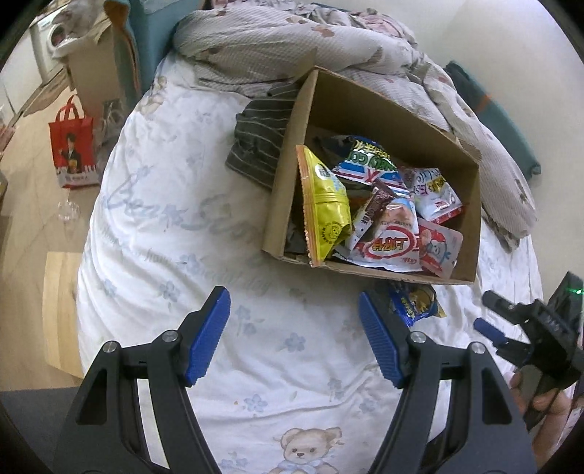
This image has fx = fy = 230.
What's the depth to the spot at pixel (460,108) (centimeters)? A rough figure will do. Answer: 44
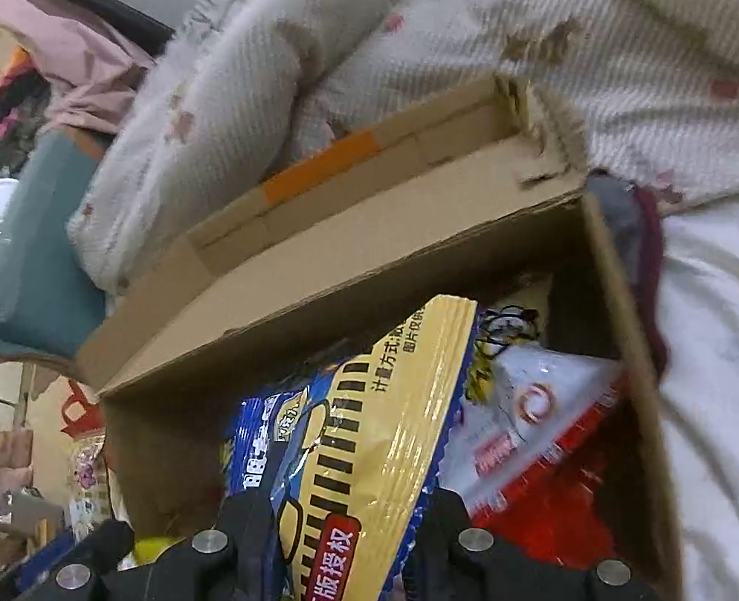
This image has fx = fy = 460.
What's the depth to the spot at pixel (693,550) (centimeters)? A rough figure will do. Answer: 17
